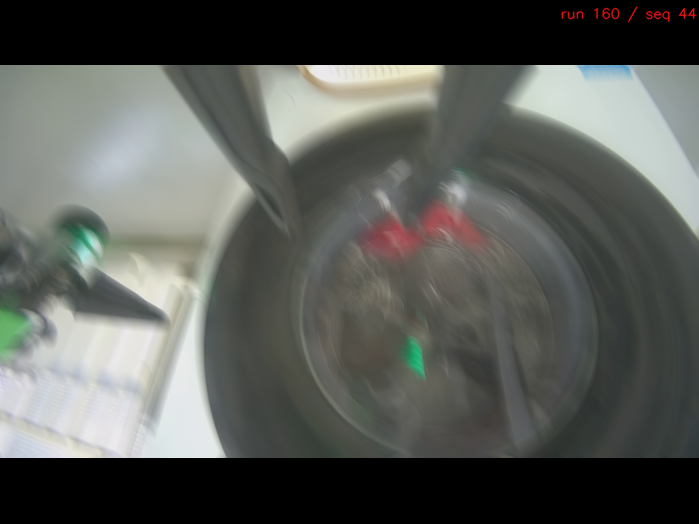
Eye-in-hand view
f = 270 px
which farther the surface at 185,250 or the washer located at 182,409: The surface at 185,250
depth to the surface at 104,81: 55.0 cm
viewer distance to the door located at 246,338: 25.9 cm
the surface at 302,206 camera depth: 31.8 cm
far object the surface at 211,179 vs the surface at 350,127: The surface at 211,179
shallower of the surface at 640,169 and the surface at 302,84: The surface at 640,169
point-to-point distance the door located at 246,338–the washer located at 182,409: 11.2 cm
